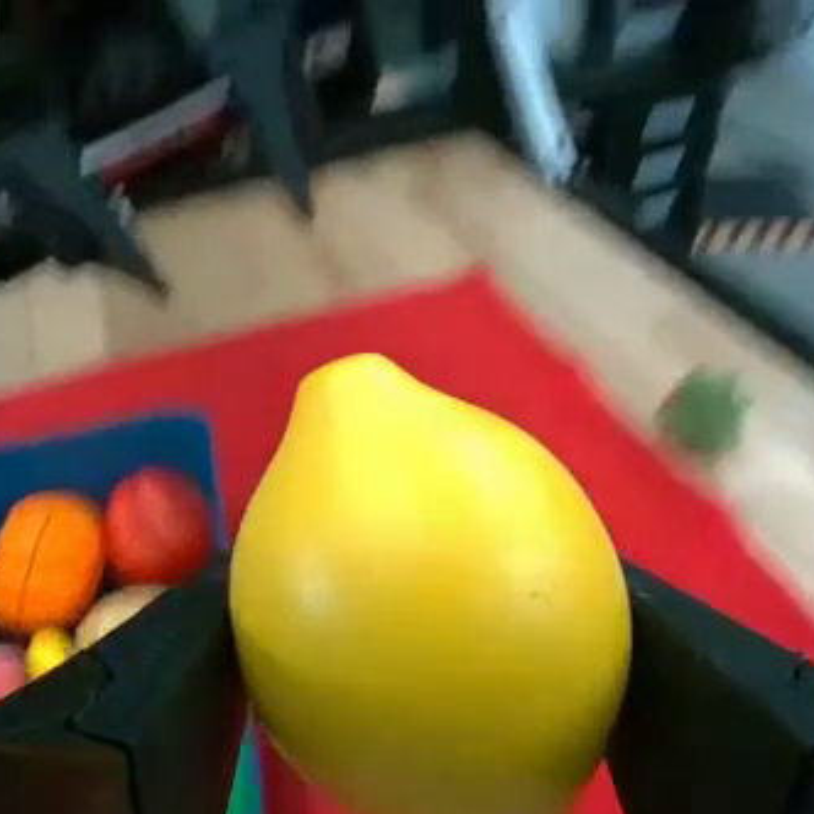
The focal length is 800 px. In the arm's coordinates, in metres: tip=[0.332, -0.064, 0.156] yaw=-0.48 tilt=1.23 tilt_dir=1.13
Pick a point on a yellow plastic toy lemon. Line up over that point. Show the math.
Yellow plastic toy lemon: pixel (432, 628)
Spot straight below the gripper: (419, 588)
Gap right in the picture ≈ 0.001 m
Gap up in the picture ≈ -0.024 m
Picture right, in the arm's axes = (cos(yaw), sin(yaw)) = (cos(-0.48), sin(-0.48)) = (0.887, -0.462)
Picture up, in the arm's axes = (-sin(yaw), cos(yaw)) = (0.462, 0.887)
Move = gap right * picture right + gap up * picture up = 0.001 * (0.887, -0.462) + (-0.024) * (0.462, 0.887) = (-0.010, -0.022) m
Goal = tip + move = (0.332, -0.064) + (-0.010, -0.022) = (0.322, -0.086) m
Distance to move = sqrt((-0.010)^2 + (-0.022)^2) = 0.024 m
Lined up before the move (within 0.02 m)? 0.024 >= 0.02, so no
